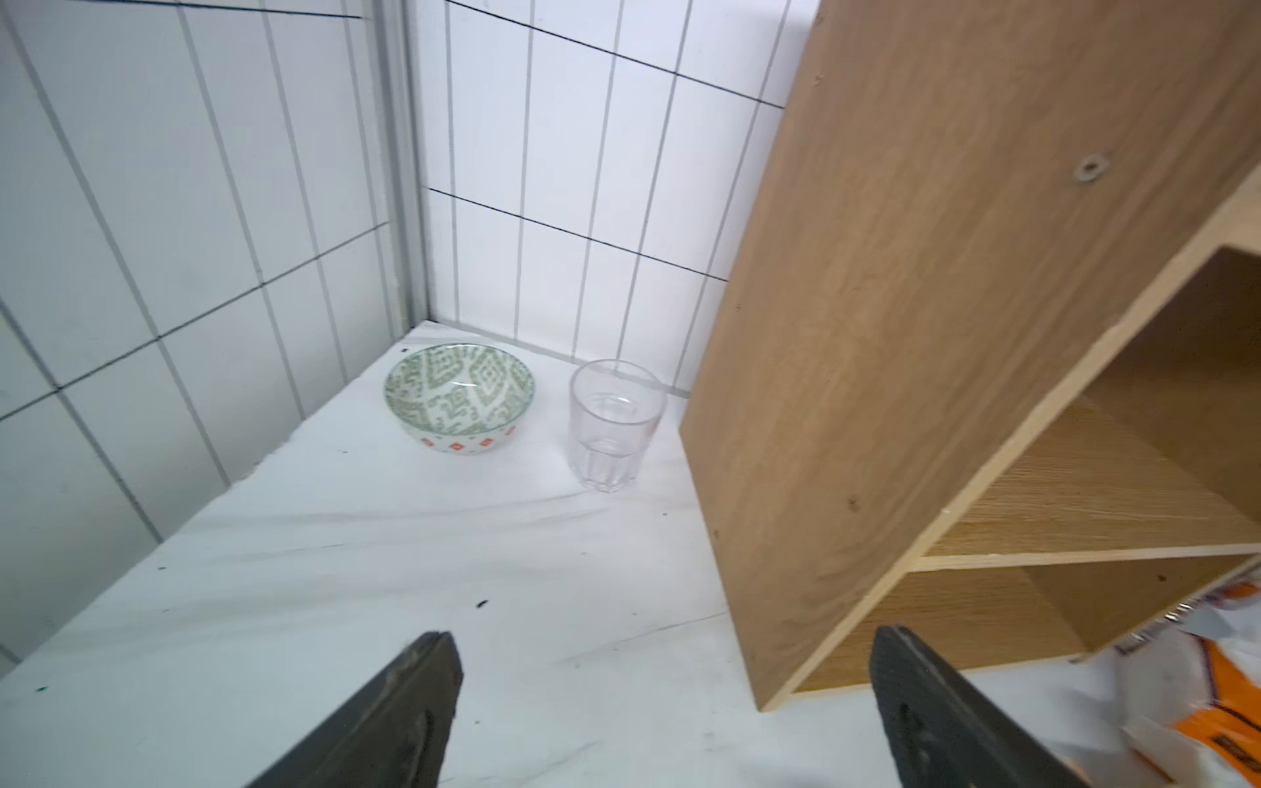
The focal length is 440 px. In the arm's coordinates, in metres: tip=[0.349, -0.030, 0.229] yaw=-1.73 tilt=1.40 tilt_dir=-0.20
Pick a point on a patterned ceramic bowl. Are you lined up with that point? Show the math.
Patterned ceramic bowl: pixel (458, 396)
Spot straight below the gripper: below the image
Error right in the image ≈ -0.136 m
Error up in the image ≈ 0.290 m
Image right, in the arm's axes = (cos(yaw), sin(yaw)) = (cos(-1.73), sin(-1.73)) = (-0.159, -0.987)
Image up, in the arm's axes = (-sin(yaw), cos(yaw)) = (0.987, -0.159)
Move = error right · image right + error up · image up = -0.136 · (-0.159, -0.987) + 0.290 · (0.987, -0.159) = (0.308, 0.088) m
Target = tip + move = (0.349, -0.030) + (0.308, 0.088) = (0.657, 0.058) m
Length of the move = √(0.308² + 0.088²) = 0.320 m
Lined up (within 0.02 m)? 0.320 ≥ 0.02, so no
